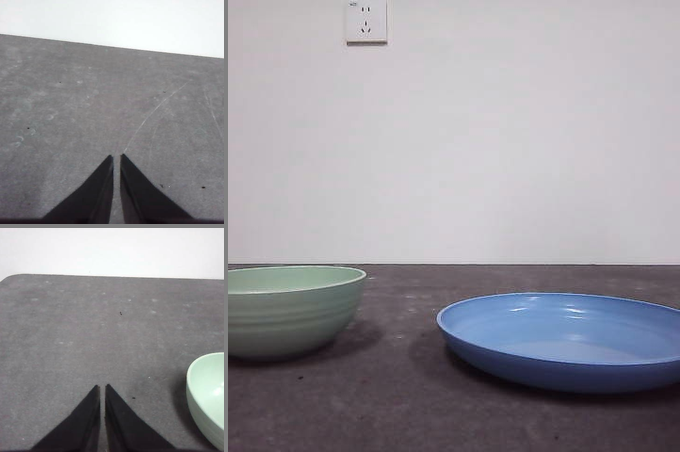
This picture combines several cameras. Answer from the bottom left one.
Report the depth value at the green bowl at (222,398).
28.3 cm.
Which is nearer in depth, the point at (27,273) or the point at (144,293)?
The point at (144,293).
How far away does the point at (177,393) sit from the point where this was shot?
28.5 cm.
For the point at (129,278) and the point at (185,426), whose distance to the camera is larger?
The point at (129,278).
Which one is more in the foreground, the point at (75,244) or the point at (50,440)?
The point at (50,440).
